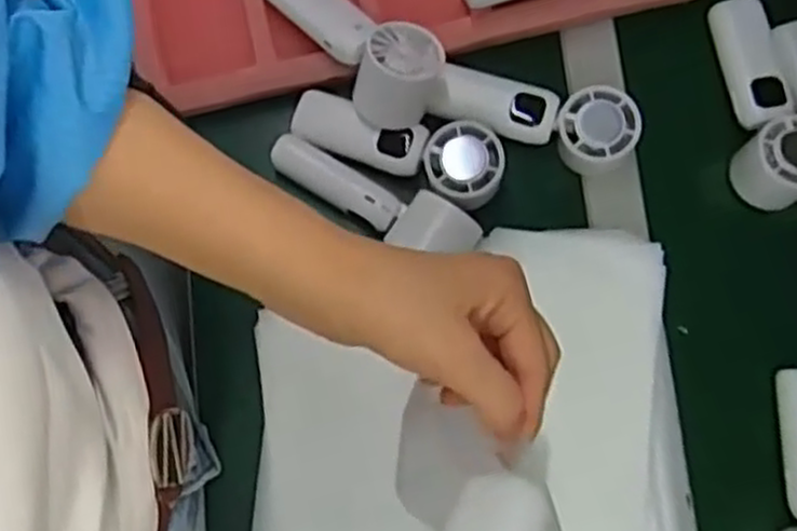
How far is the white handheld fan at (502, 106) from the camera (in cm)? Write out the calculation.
Opposite edges: (429, 108), (641, 138)
True size ≈ 15.4 cm
Size in pixels = √((641 − 429)² + (138 − 108)²) = 214 px
Focal length ≈ 810 px
Distance = focal length × true size ÷ size in pixels = 810 × 15.4 ÷ 214 = 58.3 cm
